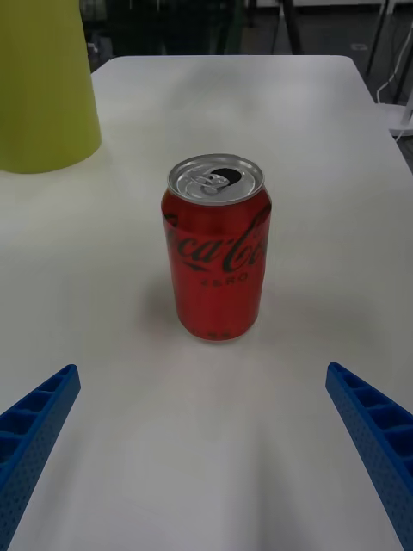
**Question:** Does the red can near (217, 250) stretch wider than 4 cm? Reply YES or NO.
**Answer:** YES

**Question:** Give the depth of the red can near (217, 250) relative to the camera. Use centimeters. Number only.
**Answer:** 18.5

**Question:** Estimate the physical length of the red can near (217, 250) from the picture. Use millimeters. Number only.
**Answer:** 127

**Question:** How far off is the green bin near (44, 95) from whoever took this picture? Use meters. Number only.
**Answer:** 0.399

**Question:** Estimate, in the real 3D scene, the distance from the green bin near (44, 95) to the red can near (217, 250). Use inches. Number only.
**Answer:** 13.9

